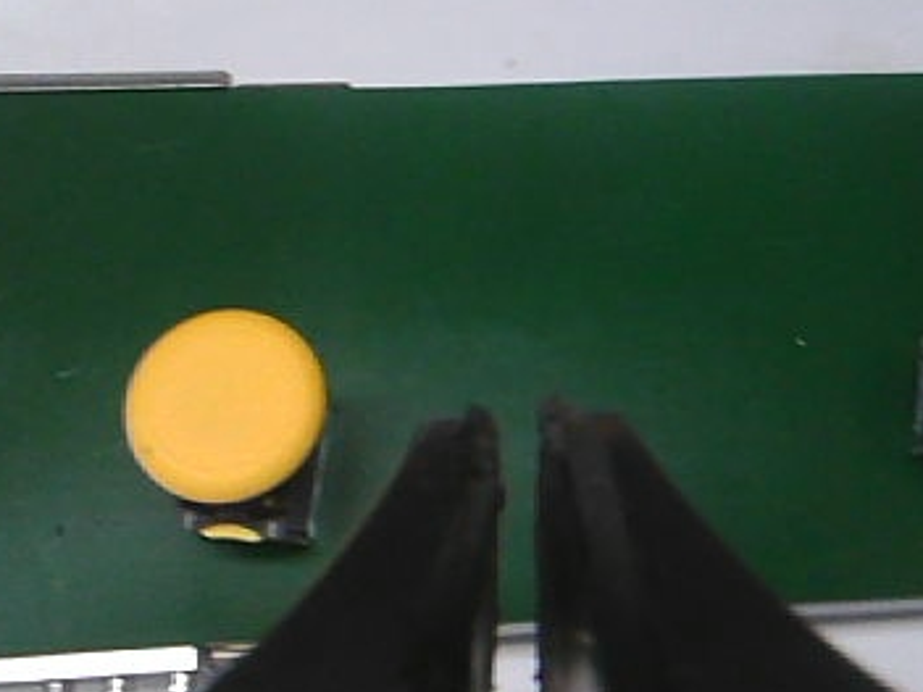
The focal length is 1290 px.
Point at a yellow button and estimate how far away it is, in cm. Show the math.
Pixel: (230, 388)
Opposite edges: (127, 405), (324, 405)
Size in the image = 324 - 127 = 197 px
Real size ~ 4.3 cm
Depth = focal length * real size / size in the image = 1290 * 4.3 / 197 = 28.2 cm
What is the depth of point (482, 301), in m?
0.34
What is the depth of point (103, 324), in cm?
33.1
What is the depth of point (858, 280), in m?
0.35
